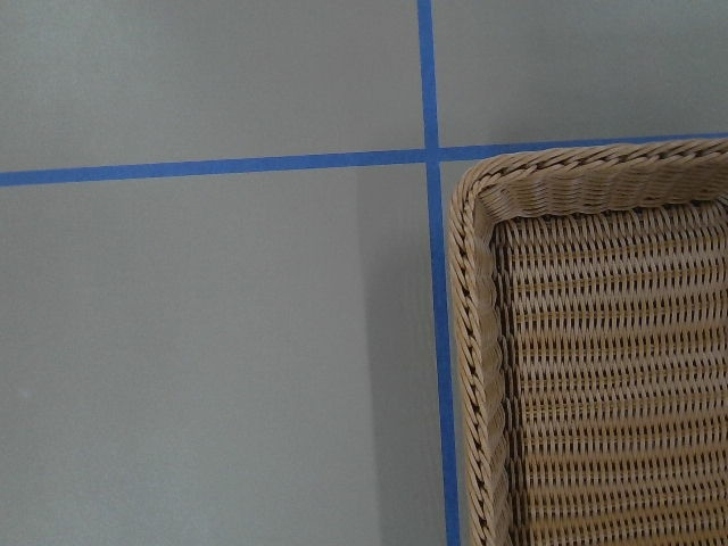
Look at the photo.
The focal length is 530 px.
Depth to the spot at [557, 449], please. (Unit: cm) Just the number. 35.9
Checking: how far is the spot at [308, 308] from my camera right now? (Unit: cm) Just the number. 38.4
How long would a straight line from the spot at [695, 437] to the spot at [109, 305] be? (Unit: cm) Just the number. 42.0
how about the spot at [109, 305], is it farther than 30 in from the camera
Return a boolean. False
